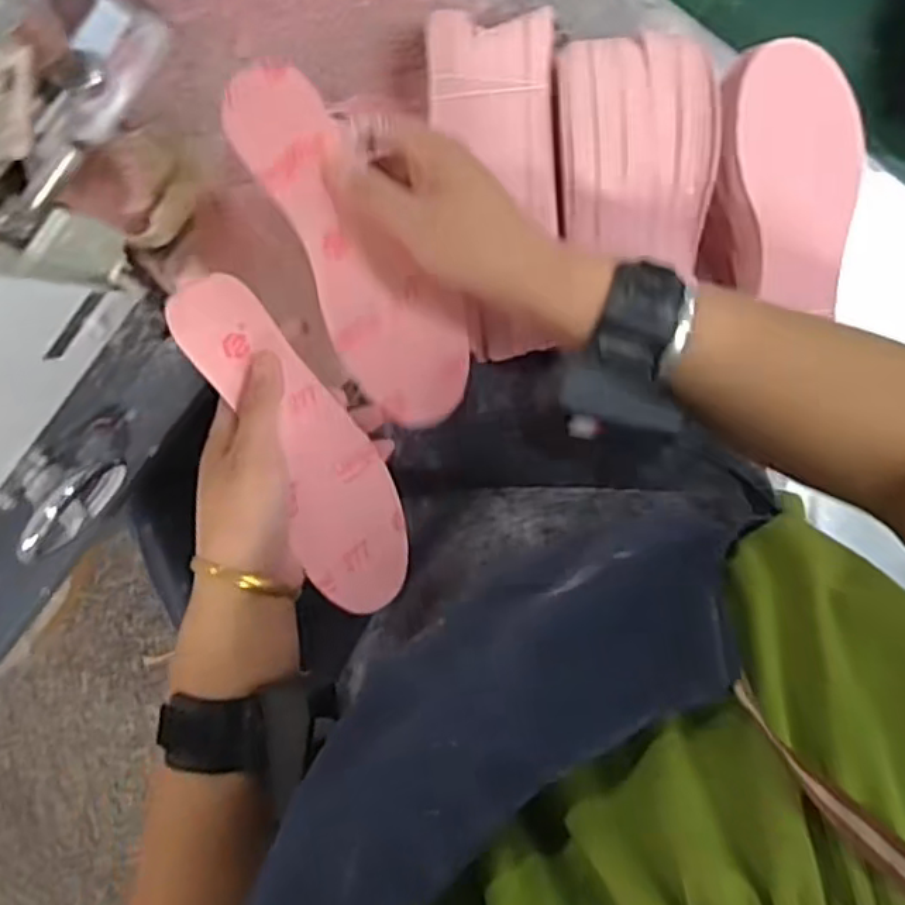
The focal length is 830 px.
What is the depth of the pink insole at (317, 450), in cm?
47.2
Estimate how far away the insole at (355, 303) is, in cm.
45.6
